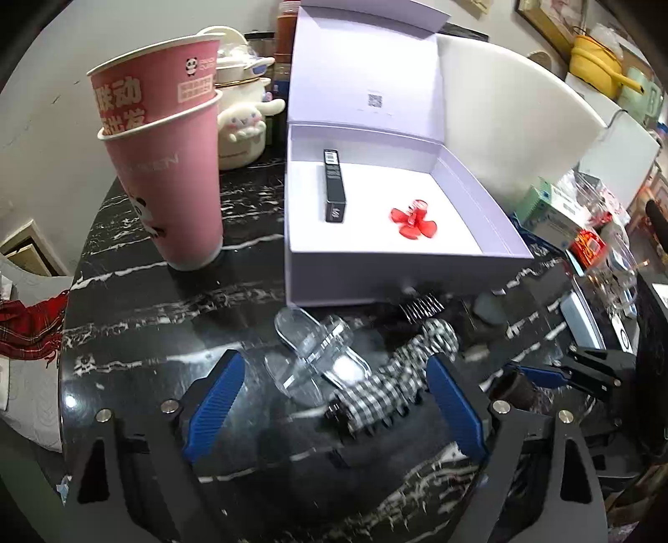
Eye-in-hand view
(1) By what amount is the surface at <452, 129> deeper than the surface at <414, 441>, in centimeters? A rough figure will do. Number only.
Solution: 15
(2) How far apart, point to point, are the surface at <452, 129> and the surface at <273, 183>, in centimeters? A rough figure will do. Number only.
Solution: 27
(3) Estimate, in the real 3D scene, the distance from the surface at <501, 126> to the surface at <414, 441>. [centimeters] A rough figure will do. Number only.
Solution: 38
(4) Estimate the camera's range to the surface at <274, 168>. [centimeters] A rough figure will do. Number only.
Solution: 31
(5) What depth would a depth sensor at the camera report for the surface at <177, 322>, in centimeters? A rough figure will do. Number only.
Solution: 17
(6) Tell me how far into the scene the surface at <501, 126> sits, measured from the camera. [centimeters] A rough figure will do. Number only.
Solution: 25
